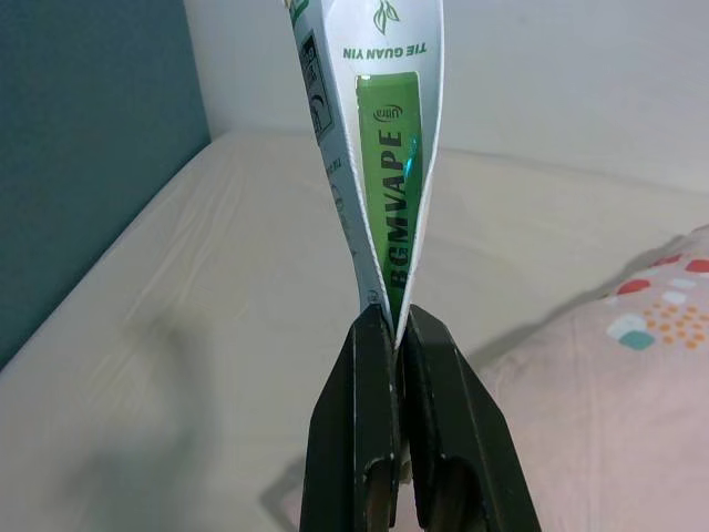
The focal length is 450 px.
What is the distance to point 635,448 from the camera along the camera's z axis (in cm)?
28.6

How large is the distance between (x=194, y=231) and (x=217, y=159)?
197 millimetres

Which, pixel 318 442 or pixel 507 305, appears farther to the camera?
pixel 507 305

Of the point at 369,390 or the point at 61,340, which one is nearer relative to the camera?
the point at 369,390

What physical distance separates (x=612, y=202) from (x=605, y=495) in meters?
0.639

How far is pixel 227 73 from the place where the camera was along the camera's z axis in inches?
33.47

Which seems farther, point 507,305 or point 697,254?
point 507,305

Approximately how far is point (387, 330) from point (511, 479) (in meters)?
0.036

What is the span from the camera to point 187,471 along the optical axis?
436 millimetres

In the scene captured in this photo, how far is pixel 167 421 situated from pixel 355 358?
0.463 meters

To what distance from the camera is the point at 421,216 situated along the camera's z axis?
119mm

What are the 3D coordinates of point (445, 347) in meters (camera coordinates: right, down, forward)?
(0.017, 0.016, 0.084)

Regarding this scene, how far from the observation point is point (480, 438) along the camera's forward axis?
6.9 centimetres

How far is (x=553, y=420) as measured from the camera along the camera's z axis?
312mm

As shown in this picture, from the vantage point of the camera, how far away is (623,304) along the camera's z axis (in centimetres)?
40.3

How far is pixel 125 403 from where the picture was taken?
488 mm

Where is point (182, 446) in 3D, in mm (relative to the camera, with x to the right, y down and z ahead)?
(-173, 187, 454)

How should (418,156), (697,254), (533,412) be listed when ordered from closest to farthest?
1. (418,156)
2. (533,412)
3. (697,254)

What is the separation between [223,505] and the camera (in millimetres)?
412

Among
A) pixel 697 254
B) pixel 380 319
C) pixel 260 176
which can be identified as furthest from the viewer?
pixel 260 176

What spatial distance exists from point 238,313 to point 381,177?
1.621 ft

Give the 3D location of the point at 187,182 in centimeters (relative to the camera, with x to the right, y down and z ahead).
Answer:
(-29.0, -13.9, 79.0)

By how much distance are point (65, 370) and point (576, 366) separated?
1.751ft
